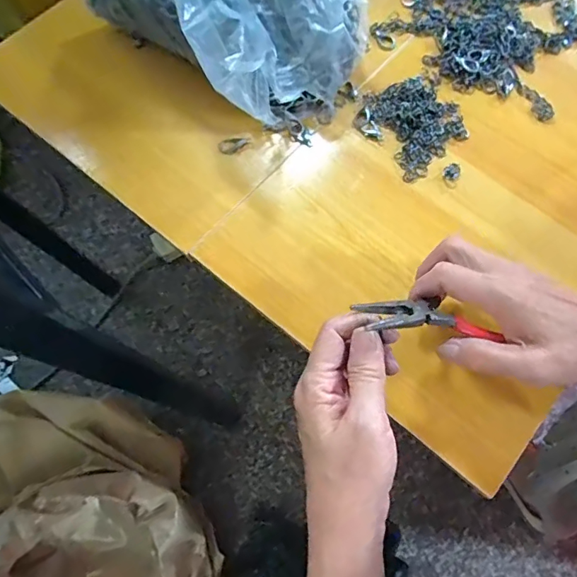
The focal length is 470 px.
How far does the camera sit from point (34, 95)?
478mm

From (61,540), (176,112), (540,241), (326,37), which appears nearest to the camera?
(540,241)

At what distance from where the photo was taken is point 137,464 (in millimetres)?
762

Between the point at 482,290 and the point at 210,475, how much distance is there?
2.168 ft

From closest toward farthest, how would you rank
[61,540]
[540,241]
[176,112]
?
[540,241]
[176,112]
[61,540]

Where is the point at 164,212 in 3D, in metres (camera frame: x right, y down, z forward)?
(-0.096, -0.061, 0.415)

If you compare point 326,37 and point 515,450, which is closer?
point 515,450

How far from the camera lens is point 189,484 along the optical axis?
78.4 centimetres

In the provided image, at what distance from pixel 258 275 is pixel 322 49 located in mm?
201

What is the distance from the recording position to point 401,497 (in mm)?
743

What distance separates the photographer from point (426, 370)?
0.335 metres

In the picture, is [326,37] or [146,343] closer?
[326,37]

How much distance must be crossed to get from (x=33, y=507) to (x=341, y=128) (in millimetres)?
620

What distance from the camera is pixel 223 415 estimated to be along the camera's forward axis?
840mm

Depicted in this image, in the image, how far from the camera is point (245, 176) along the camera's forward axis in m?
0.419

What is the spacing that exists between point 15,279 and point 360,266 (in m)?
0.259

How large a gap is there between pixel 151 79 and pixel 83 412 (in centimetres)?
50.0

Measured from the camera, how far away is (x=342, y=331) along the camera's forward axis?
0.903ft

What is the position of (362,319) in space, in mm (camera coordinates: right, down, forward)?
(46, 19, 274)

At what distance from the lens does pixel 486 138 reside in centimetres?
40.6

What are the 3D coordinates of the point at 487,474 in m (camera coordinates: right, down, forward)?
(0.140, 0.131, 0.304)

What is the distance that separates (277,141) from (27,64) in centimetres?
24.0

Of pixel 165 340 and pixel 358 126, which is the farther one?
pixel 165 340
